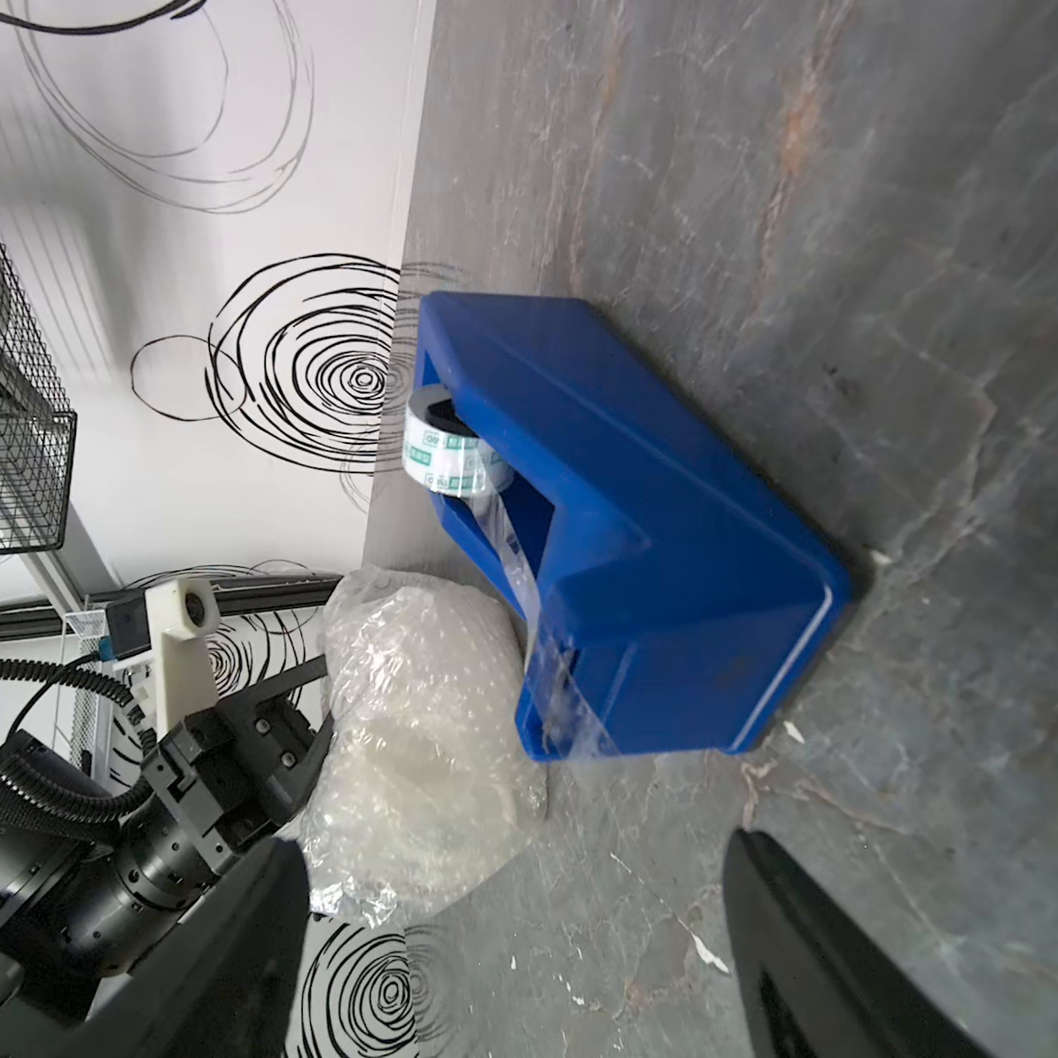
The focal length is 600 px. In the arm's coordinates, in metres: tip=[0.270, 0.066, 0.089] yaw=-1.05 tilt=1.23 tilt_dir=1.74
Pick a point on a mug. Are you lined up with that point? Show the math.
Mug: at (407, 759)
Going straight down, the gripper lands at: (893, 768)
Gap right in the image ≈ -0.167 m
Gap up in the image ≈ -0.068 m
Image right, in the arm's axes = (cos(yaw), sin(yaw)) = (cos(-1.05), sin(-1.05)) = (0.498, -0.867)
Image up, in the arm's axes = (-sin(yaw), cos(yaw)) = (0.867, 0.498)
Move = gap right × image right + gap up × image up = -0.167 × (0.498, -0.867) + (-0.068) × (0.867, 0.498) = (-0.142, 0.111) m
Goal = tip + move = (0.270, 0.066) + (-0.142, 0.111) = (0.128, 0.177) m
Length of the move = √((-0.142)² + 0.111²) = 0.180 m
Lined up (within 0.02 m)? 0.180 ≥ 0.02, so no
